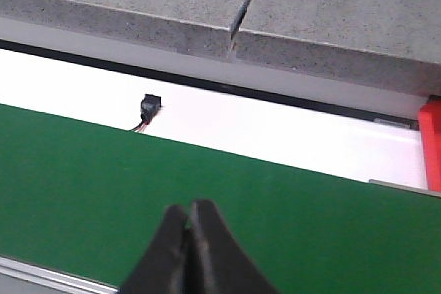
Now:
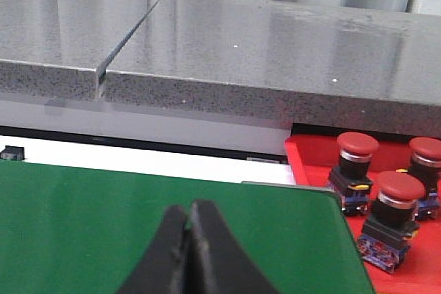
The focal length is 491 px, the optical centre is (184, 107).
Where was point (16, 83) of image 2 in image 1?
[154, 35]
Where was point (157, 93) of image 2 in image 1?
[289, 54]
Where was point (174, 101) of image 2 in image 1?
[305, 63]
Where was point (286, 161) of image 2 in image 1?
[417, 127]
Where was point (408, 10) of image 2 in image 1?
out of view
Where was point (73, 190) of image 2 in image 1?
[211, 176]
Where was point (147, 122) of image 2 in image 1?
[276, 77]
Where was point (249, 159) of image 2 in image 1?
[377, 121]
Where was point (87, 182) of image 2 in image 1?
[223, 168]
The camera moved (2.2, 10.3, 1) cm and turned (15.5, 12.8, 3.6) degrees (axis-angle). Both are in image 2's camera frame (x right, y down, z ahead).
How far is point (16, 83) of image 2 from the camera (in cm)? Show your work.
In image 1: (154, 35)
Lens distortion: small
Corrected for the turn = (154, 35) rotated by (-15.5, -12.8, -3.6) degrees = (40, 175)
Parallax in y = 175 - 83 = 92 px
Pixels from centre = 175 - 107 = 68 px
Depth = (focal length * move down - pixels from centre * move ahead) / parallax = (491 * 10.3 - 68 * 1) / 92 = (5057.3 - 68) / 92 = 4989.3 / 92 = 54.2 cm
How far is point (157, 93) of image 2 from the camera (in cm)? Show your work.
In image 1: (289, 54)
Lens distortion: small
Corrected for the turn = (289, 54) rotated by (-15.5, -12.8, -3.6) degrees = (178, 185)
Parallax in y = 185 - 93 = 92 px
Pixels from centre = 185 - 107 = 78 px
Depth = (focal length * move down - pixels from centre * move ahead) / parallax = (491 * 10.3 - 78 * 1) / 92 = (5057.3 - 78) / 92 = 4979.3 / 92 = 54.1 cm
